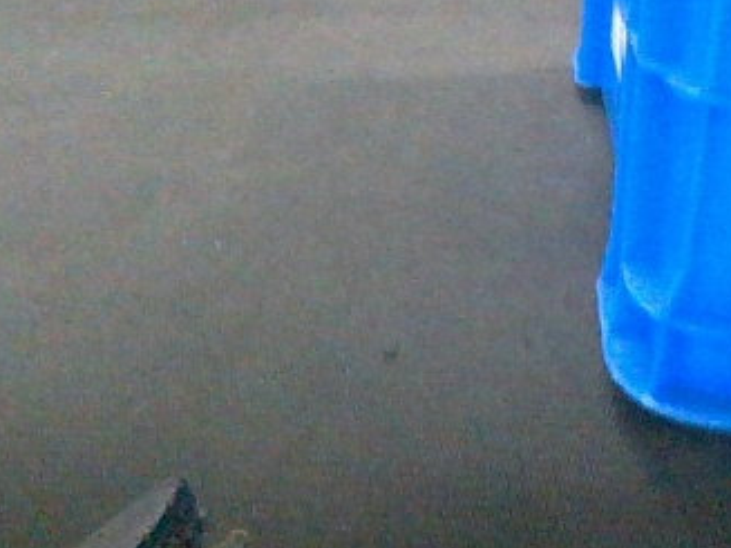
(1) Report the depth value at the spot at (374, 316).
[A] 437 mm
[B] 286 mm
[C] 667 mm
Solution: B
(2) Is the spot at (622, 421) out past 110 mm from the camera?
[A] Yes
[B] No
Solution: A
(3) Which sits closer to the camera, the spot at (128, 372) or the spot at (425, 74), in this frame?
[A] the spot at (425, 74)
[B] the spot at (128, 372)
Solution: B
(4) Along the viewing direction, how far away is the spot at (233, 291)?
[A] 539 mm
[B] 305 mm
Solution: B
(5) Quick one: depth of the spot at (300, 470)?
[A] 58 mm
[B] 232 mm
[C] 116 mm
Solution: B
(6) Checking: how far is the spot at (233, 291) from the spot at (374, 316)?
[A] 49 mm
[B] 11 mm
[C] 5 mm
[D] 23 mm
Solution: A
